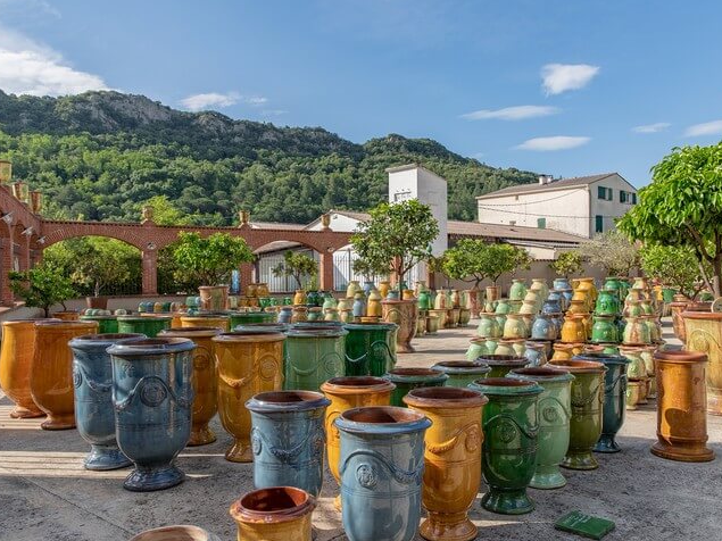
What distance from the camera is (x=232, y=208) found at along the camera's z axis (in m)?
46.3

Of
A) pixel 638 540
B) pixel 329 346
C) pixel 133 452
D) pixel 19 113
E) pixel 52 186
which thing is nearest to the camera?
pixel 638 540

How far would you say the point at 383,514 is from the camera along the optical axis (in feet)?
9.29

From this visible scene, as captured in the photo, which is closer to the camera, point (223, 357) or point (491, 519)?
point (491, 519)

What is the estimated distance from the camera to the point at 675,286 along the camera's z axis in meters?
20.0

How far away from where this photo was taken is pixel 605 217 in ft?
139

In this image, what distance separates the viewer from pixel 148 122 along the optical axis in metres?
62.5

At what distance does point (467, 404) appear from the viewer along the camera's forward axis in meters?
3.21

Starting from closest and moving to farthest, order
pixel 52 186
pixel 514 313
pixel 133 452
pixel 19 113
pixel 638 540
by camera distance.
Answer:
pixel 638 540 → pixel 133 452 → pixel 514 313 → pixel 52 186 → pixel 19 113

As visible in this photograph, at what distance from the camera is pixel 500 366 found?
4769 mm

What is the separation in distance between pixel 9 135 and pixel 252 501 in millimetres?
54479

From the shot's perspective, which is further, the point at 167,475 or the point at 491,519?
the point at 167,475

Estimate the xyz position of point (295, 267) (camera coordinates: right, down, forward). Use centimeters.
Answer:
(-278, -12, 2538)

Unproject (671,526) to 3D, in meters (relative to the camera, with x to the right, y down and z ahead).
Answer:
(1.85, 1.53, 3.44)

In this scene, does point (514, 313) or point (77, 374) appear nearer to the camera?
point (77, 374)

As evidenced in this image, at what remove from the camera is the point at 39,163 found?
42694 mm

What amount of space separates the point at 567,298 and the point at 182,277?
17.8 m

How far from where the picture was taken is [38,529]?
3618 millimetres

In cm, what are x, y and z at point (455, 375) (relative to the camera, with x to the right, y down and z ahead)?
(68, 76, 427)

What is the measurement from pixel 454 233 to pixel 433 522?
27.4 m

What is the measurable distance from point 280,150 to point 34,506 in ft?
207

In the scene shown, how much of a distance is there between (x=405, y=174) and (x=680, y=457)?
24.9m

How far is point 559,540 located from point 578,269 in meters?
26.7
